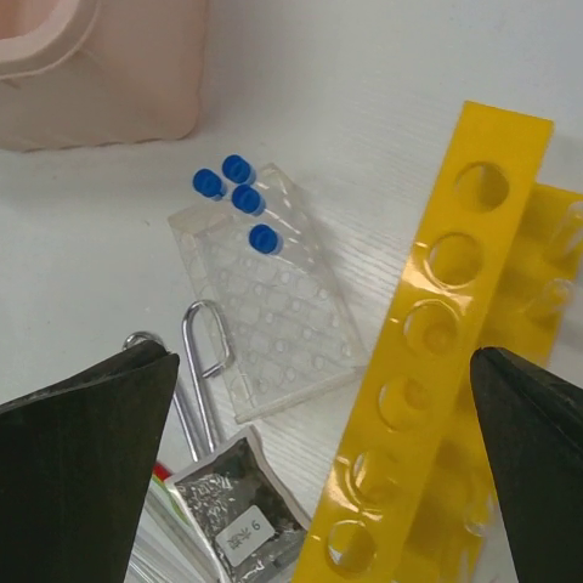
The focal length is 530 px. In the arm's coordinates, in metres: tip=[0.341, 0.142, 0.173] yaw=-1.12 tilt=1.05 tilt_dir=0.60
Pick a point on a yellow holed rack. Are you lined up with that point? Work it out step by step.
Yellow holed rack: at (406, 510)
Going straight down, the gripper lands at: (367, 359)
Offset right in the image ≈ 0.016 m
Offset up in the image ≈ -0.060 m
Image right, in the arm's axes = (cos(yaw), sin(yaw)) = (cos(-1.12), sin(-1.12)) = (0.436, -0.900)
Image up, in the arm's axes = (-sin(yaw), cos(yaw)) = (0.900, 0.436)
Move = offset right × image right + offset up × image up = 0.016 × (0.436, -0.900) + (-0.060) × (0.900, 0.436) = (-0.047, -0.041) m
Target = tip + move = (0.341, 0.142) + (-0.047, -0.041) = (0.294, 0.101) m
Length of the move = √((-0.047)² + (-0.041)²) = 0.062 m
Lined up (within 0.02 m)? 0.062 ≥ 0.02, so no
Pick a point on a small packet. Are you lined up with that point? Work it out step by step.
Small packet: at (252, 522)
Going straight down, the gripper lands at: (367, 359)
Offset right in the image ≈ -0.081 m
Offset up in the image ≈ -0.091 m
Image right, in the arm's axes = (cos(yaw), sin(yaw)) = (cos(-1.12), sin(-1.12)) = (0.436, -0.900)
Image up, in the arm's axes = (-sin(yaw), cos(yaw)) = (0.900, 0.436)
Move = offset right × image right + offset up × image up = -0.081 × (0.436, -0.900) + (-0.091) × (0.900, 0.436) = (-0.117, 0.033) m
Target = tip + move = (0.341, 0.142) + (-0.117, 0.033) = (0.224, 0.175) m
Length of the move = √((-0.117)² + 0.033²) = 0.122 m
Lined up (within 0.02 m)? 0.122 ≥ 0.02, so no
